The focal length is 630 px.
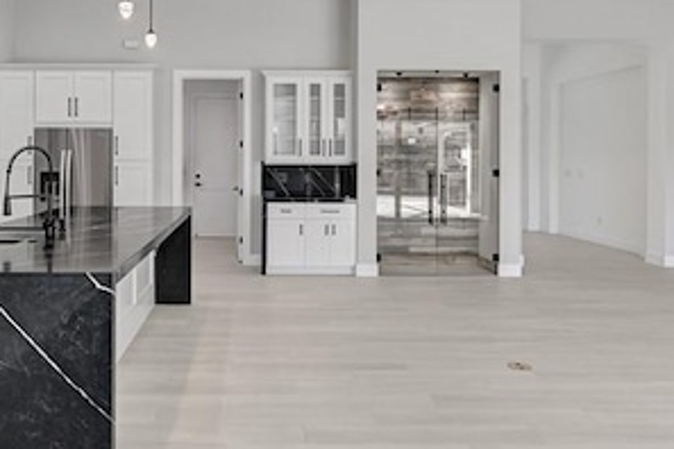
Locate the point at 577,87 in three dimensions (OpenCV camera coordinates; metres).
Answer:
(3.80, -2.28, 10.73)

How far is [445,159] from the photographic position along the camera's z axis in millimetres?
7291

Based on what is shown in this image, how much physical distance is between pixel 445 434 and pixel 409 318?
2.19 meters

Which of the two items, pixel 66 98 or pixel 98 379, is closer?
pixel 98 379

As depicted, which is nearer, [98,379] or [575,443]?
[98,379]

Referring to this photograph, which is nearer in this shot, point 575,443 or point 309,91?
point 575,443

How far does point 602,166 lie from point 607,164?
0.14 meters

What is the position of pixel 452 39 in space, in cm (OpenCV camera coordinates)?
(123, -206, 702)

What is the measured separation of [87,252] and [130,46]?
517cm

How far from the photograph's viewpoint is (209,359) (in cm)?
408

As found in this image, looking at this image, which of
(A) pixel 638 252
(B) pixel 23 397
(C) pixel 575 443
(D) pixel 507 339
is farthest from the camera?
(A) pixel 638 252

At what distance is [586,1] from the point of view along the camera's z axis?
7.81 meters

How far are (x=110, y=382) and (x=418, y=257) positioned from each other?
210 inches

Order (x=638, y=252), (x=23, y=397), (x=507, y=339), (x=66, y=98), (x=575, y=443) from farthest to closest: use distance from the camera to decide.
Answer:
(x=638, y=252), (x=66, y=98), (x=507, y=339), (x=575, y=443), (x=23, y=397)

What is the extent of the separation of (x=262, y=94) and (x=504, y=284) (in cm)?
341

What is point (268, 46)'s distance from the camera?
24.4 ft

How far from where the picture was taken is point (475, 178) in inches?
291

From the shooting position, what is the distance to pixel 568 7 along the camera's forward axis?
25.5 ft

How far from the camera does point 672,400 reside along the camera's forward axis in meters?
3.84

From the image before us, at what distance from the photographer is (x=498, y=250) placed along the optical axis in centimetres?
739

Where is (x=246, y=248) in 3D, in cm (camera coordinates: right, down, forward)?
(-114, 26, 765)

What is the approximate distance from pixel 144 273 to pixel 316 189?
3169mm

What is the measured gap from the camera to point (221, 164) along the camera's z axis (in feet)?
32.3
